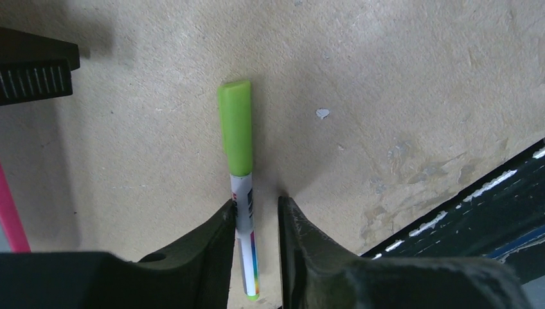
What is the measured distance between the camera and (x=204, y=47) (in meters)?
0.104

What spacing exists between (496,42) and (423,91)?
0.101 feet

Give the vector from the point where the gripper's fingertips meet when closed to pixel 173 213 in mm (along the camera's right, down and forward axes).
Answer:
(-50, 6, 5)

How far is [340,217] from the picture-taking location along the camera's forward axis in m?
0.163

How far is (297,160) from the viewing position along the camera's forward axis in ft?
0.449

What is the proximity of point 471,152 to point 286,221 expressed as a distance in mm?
103

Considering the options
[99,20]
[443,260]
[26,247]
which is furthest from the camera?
[26,247]

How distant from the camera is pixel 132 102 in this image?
0.115 metres

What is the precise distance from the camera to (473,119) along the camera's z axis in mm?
128

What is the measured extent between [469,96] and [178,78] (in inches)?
4.92

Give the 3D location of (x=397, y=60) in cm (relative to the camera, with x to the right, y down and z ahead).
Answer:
(4.9, -3.9, 11.0)

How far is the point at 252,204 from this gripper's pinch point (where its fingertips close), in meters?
0.007

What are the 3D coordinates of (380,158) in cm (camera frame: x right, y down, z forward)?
(5.2, 0.1, 13.9)

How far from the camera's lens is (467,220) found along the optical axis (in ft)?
0.543

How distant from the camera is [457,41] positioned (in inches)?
4.21

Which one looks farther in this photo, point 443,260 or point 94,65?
point 94,65

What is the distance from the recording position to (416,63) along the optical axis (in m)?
0.111

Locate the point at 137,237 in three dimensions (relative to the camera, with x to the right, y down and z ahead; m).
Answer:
(-0.083, 0.048, 0.164)

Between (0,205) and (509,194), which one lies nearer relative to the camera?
(0,205)

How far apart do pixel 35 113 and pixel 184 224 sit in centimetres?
8.8

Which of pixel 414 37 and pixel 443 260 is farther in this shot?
pixel 414 37

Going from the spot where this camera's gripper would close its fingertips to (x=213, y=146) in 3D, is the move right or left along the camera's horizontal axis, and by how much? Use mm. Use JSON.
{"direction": "left", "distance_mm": 22}

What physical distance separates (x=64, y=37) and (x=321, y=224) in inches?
5.86

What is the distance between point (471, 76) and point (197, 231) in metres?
0.127

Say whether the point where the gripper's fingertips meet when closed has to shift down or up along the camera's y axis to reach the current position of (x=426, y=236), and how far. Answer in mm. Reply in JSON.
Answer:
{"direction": "down", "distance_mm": 25}

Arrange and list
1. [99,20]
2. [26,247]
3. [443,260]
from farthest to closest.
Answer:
1. [26,247]
2. [99,20]
3. [443,260]

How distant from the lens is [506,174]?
0.146 meters
